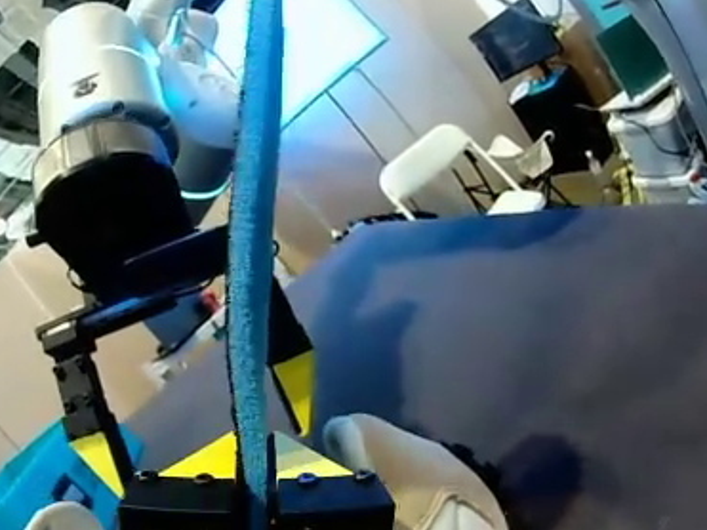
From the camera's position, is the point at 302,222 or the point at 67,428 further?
the point at 302,222

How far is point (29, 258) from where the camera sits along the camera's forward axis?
2.009 metres

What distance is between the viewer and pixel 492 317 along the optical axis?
1.107ft

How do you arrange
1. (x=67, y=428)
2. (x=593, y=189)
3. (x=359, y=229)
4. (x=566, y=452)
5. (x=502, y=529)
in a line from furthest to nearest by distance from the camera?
(x=593, y=189)
(x=359, y=229)
(x=566, y=452)
(x=67, y=428)
(x=502, y=529)

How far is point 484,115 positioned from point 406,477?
8.207 ft

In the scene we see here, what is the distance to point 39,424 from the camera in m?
1.729

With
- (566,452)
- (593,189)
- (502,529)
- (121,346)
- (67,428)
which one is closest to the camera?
(502,529)

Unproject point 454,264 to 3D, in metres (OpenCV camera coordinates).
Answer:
(0.123, -0.002, 0.479)

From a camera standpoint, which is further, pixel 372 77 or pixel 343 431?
pixel 372 77

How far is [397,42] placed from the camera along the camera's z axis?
2.080 m

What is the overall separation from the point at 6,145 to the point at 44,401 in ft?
15.318

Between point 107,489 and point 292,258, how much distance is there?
1.771 metres

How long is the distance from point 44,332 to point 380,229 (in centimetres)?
74.0

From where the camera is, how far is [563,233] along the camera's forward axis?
36.2cm

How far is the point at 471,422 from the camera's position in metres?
0.249

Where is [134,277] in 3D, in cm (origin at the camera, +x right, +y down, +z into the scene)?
(-10.1, 0.5, 16.8)

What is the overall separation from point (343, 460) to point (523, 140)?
2.644m

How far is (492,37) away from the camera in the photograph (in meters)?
2.048

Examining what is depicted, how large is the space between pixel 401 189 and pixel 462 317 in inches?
47.90

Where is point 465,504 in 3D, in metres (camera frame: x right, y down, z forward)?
(0.039, 0.073, 0.107)

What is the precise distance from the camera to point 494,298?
0.359 m

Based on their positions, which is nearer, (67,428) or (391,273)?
(67,428)

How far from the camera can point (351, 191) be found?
2134 millimetres
